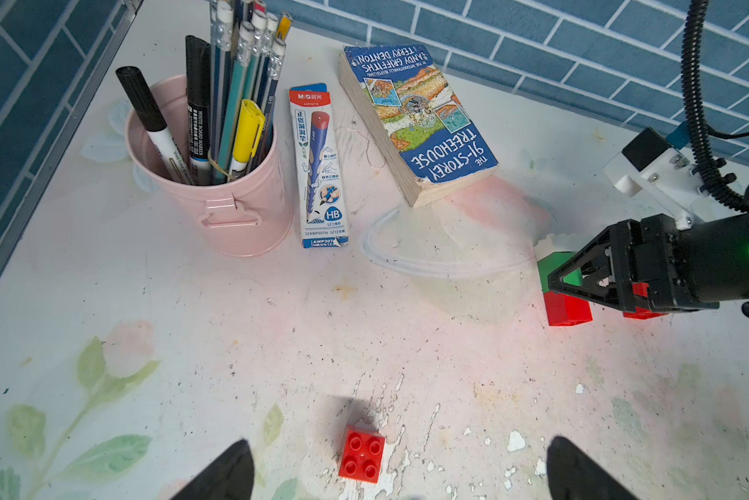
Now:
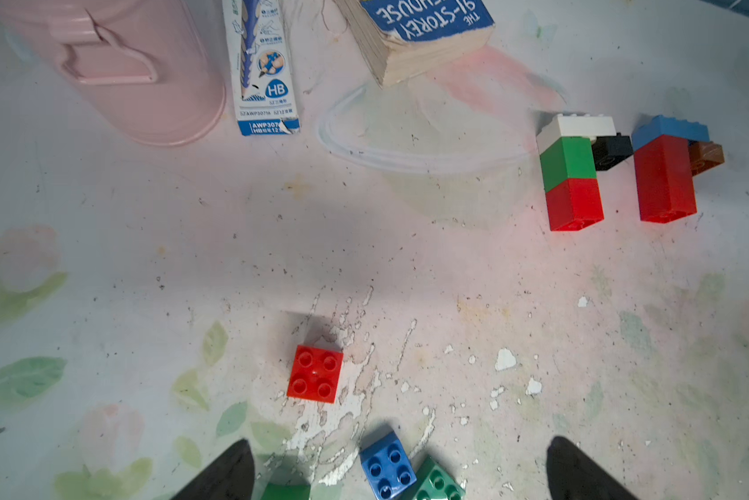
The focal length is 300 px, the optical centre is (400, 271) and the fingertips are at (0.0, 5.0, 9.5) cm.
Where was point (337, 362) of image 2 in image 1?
[381, 446]
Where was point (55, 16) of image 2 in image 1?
[211, 198]
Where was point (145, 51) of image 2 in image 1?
[257, 207]
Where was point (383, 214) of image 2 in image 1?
[412, 311]
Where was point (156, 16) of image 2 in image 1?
[269, 187]
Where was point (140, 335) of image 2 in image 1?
[212, 416]
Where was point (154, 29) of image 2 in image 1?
[266, 194]
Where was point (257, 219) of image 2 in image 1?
[312, 315]
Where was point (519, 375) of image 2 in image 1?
[528, 456]
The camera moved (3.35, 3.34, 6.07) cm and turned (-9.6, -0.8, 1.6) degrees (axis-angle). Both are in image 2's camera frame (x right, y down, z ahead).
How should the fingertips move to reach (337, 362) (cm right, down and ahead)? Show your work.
In image 1: (381, 446)
Lens distortion: small
With the camera's turn undone = (381, 446) rotated by (9.6, 0.8, -1.6) degrees = (390, 384)
Parallax in x = 390 − 337 = 53 px
Pixels from centre = 390 − 400 = -10 px
Depth = (focal length × move right − pixels from centre × move ahead) ÷ parallax = (300 × 3.35 − (-10) × 6.07) ÷ 53 = (1005 − (-60.7)) ÷ 53 = 1065.7 ÷ 53 = 20.1 cm
Right of the camera ≈ -4.1 cm
Down from the camera ≈ 5.6 cm
From the fingertips = (right, down, depth) − fingertips = (-4.1, 5.6, 20.1) − (0.0, 5.0, 9.5) = (-4.1, 0.6, 10.6) cm
Would the fingertips close on that exact spot? no
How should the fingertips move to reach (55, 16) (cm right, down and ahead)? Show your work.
In image 1: (211, 198)
Lens distortion: small
With the camera's turn undone = (211, 198) rotated by (9.6, 0.8, -1.6) degrees = (204, 149)
Parallax in x = 204 − 55 = 149 px
Pixels from centre = 204 − 400 = -196 px
Depth = (focal length × move right − pixels from centre × move ahead) ÷ parallax = (300 × 3.35 − (-196) × 6.07) ÷ 149 = (1005 − (-1189.72)) ÷ 149 = 2194.72 ÷ 149 = 14.7 cm
Right of the camera ≈ -16.8 cm
Down from the camera ≈ -11.8 cm
From the fingertips = (right, down, depth) − fingertips = (-16.8, -11.8, 14.7) − (0.0, 5.0, 9.5) = (-16.8, -16.8, 5.2) cm
Would the fingertips close on that exact spot? no
